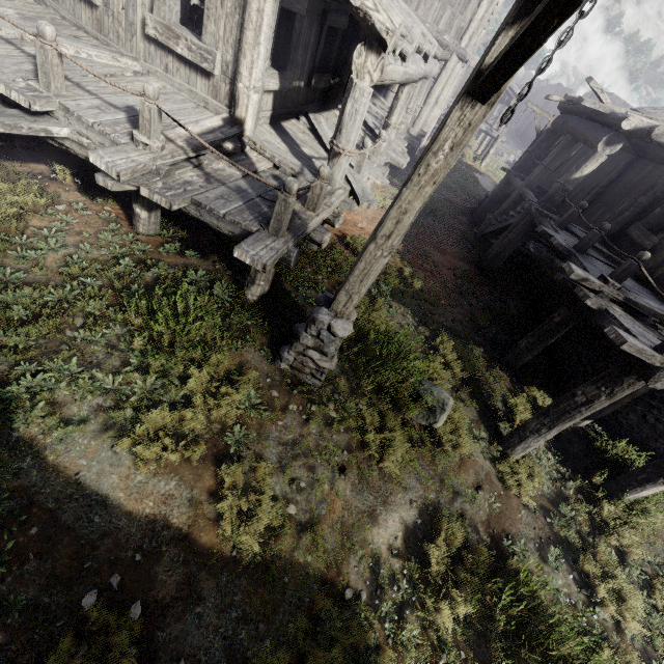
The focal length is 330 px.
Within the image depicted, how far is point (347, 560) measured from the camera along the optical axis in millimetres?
4102

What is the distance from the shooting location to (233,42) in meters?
5.55

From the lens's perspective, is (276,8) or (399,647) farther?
(276,8)

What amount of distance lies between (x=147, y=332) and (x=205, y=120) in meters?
3.99

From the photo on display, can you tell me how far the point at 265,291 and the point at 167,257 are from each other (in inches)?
67.1

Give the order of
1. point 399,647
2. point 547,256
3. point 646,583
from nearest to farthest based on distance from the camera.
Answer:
point 399,647, point 646,583, point 547,256

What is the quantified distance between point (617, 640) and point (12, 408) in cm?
816

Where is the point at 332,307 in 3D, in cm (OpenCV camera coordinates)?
(1, -32, 438)

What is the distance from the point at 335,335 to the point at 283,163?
3895mm

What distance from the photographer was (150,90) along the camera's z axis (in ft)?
14.2

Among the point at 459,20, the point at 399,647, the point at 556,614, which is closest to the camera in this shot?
the point at 399,647

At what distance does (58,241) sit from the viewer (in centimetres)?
472

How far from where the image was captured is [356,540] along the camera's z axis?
428cm

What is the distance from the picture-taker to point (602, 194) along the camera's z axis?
11.3 m

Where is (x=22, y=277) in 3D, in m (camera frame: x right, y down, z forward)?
(-3.88, -0.68, 4.16)

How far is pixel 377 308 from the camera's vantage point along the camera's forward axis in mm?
6684

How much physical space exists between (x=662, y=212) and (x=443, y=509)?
9.98m

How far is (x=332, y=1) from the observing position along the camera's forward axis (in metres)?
7.41

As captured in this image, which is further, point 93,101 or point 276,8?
point 276,8

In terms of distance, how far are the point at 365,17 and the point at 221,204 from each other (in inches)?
137

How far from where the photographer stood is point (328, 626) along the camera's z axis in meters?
3.55

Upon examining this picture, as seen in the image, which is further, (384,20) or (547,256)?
(547,256)

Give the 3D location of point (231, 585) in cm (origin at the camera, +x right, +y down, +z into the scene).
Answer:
(-103, 261, 342)
